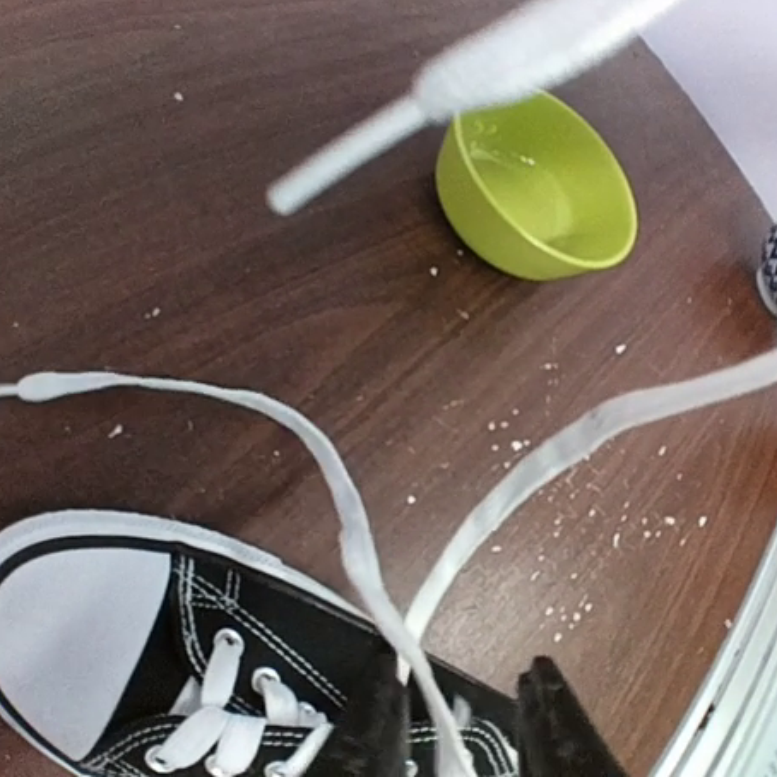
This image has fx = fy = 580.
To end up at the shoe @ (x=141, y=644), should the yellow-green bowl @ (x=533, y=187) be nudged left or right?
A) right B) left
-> B
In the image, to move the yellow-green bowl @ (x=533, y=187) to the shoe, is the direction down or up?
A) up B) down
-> B
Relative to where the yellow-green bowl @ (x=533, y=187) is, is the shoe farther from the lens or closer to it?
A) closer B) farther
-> A
